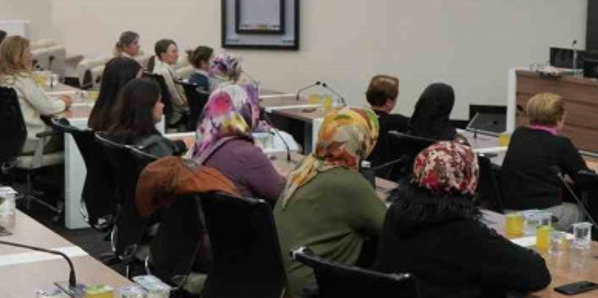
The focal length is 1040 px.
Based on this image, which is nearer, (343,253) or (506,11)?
(343,253)

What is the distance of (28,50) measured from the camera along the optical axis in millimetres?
6858

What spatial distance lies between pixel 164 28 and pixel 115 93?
6987 millimetres

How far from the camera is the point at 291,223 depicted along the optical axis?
3.59 metres

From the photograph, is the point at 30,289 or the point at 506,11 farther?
the point at 506,11

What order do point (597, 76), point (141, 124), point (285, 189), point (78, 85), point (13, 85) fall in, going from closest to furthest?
point (285, 189)
point (141, 124)
point (13, 85)
point (597, 76)
point (78, 85)

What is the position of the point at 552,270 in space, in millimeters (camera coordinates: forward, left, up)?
(3489, -840, -405)

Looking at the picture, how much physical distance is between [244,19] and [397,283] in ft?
32.9

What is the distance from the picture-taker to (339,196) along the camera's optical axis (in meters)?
3.53

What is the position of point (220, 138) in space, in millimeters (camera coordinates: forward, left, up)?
(4261, 325, 45)

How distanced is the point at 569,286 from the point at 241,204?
1.08 m

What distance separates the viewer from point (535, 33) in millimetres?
10638

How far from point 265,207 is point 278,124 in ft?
13.5

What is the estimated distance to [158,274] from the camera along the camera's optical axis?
164 inches

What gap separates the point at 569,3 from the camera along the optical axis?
10445 mm

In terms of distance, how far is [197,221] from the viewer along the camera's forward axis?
3992 mm

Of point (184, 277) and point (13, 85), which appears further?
point (13, 85)

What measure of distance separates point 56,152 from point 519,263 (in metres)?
4.17

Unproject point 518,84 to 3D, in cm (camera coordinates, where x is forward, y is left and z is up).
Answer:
(977, -205, 61)

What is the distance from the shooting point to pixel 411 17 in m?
11.2

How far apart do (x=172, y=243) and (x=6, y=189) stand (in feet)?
2.26

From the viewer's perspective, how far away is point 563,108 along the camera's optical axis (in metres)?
4.93

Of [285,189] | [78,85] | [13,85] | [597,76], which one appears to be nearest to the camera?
[285,189]
